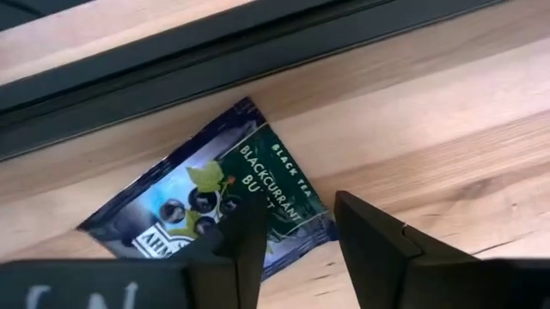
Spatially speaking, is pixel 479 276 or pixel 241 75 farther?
pixel 241 75

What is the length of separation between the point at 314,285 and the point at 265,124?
0.213ft

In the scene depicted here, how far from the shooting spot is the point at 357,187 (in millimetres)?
97

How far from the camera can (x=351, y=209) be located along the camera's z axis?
8.6 centimetres

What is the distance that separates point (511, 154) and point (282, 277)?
92 millimetres

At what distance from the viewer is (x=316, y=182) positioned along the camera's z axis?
0.318 ft

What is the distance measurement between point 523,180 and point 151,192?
0.130m

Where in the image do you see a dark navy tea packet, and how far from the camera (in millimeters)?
(206,202), 95 millimeters

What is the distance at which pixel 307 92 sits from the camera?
0.293ft

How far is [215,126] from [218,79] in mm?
15

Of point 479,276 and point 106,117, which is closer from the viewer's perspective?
point 479,276

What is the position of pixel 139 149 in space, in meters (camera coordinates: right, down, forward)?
(-0.046, -0.002, 0.093)

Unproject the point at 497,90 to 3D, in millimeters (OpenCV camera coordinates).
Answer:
(71, -22, 89)

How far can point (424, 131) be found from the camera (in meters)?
0.093

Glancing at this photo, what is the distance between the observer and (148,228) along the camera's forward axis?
0.097m

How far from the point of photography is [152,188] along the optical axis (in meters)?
0.095

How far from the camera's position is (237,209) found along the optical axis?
0.087 m

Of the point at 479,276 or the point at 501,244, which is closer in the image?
the point at 479,276

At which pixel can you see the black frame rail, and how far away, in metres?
(215, 59), 0.085 metres
